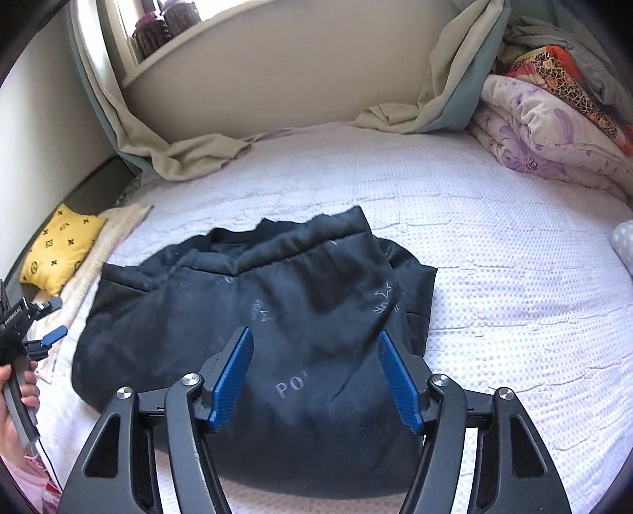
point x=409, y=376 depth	78 mm
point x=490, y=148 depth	403 mm
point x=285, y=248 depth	214 mm
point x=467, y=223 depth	284 mm
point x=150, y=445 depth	56 mm
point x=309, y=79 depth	604 mm
